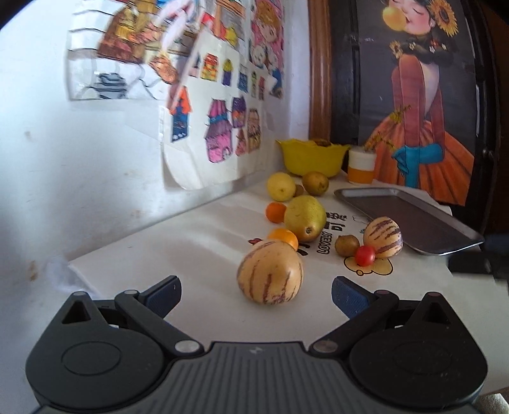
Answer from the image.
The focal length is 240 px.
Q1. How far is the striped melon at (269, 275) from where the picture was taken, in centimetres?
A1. About 16.2 centimetres from the camera.

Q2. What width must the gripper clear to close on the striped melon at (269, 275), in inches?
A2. Looks like 1.9 inches.

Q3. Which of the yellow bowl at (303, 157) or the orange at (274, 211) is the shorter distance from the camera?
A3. The orange, it seems.

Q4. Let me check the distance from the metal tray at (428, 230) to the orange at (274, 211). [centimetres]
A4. Looks like 26.8 centimetres.

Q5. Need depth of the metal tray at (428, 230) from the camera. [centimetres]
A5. It's about 32.2 centimetres away.

